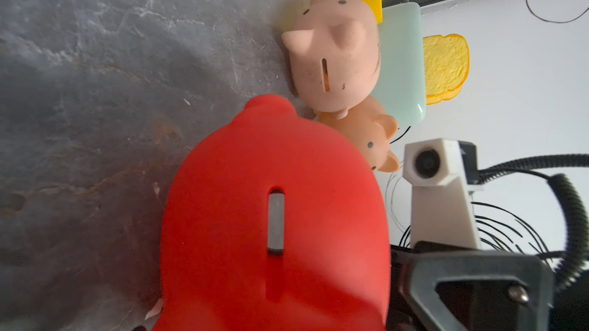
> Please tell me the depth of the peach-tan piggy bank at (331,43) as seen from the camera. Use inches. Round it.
That's 11 in.
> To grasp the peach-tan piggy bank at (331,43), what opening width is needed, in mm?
The peach-tan piggy bank at (331,43): about 103 mm.
